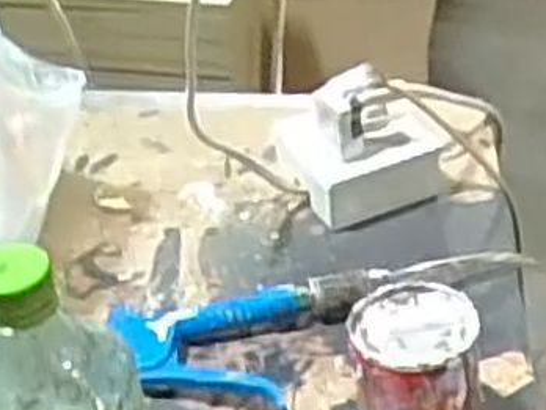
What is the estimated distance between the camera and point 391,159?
77.5 centimetres

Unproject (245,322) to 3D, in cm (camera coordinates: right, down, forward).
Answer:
(-1.7, 7.4, 68.9)

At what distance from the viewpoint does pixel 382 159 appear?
773 millimetres

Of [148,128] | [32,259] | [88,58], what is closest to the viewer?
[32,259]

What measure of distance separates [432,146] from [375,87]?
0.071m

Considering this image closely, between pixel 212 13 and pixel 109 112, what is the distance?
1.389 feet

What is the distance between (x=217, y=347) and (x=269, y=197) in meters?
0.169

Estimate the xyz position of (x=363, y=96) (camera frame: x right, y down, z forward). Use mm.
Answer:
(63, -76, 773)

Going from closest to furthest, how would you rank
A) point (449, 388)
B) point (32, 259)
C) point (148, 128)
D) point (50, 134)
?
point (32, 259) < point (449, 388) < point (50, 134) < point (148, 128)

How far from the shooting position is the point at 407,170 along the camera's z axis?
0.786 meters

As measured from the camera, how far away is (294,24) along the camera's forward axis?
196.4cm

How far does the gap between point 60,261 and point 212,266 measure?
11.4cm

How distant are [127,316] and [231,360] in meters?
0.073

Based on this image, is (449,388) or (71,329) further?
(449,388)

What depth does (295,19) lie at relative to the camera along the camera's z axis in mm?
1937

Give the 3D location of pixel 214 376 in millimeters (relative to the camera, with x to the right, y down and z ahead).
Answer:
(-34, 100, 640)

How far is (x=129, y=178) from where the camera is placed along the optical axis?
87.5 centimetres

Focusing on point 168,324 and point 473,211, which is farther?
point 473,211

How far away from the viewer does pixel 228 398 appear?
63.9 centimetres

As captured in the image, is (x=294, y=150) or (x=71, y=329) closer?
(x=71, y=329)

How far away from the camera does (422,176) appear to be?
2.604 ft

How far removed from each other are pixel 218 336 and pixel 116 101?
353mm

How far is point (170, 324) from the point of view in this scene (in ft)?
2.246
